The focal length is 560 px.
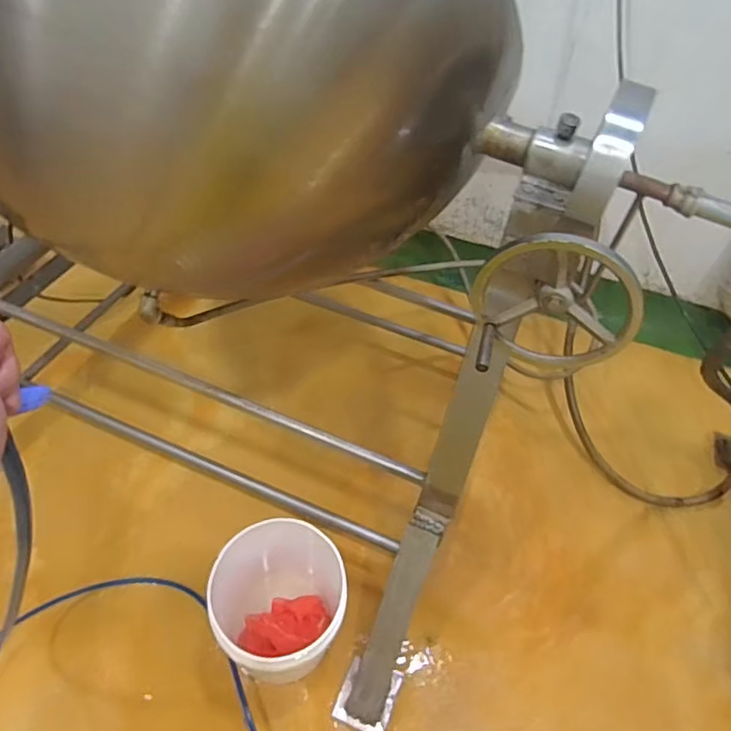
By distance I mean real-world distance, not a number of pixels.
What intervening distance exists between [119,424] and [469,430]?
116.8cm

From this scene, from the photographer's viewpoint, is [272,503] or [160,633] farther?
[272,503]

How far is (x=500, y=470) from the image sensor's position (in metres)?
1.892

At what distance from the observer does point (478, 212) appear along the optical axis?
211.3 centimetres

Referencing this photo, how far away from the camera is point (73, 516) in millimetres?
1614

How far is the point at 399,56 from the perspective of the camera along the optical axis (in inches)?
29.75

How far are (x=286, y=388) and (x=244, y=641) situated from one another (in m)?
1.019

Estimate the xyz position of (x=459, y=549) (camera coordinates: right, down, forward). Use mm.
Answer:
(264, 509, 1617)

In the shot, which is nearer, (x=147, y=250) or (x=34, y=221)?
(x=34, y=221)

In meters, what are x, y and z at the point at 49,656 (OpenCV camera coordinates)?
(-0.728, 0.666, 1.369)

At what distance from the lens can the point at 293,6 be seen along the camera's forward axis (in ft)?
2.417

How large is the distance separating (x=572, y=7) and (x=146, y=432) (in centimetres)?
175.4

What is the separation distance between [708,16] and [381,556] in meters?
1.786

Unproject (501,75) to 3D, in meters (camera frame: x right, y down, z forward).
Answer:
(0.203, -0.431, 0.803)

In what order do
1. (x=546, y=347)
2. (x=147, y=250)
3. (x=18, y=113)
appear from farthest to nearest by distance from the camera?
(x=546, y=347) > (x=147, y=250) > (x=18, y=113)

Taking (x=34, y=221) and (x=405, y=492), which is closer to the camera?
(x=34, y=221)

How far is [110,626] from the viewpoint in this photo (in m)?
1.419

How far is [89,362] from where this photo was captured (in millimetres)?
1923

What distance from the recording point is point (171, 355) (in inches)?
79.91

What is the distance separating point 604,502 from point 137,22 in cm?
163.1

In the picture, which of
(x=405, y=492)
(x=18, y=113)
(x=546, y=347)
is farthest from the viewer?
(x=546, y=347)

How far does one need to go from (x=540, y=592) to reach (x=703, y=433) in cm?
84.7

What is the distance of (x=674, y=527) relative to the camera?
1.657 meters
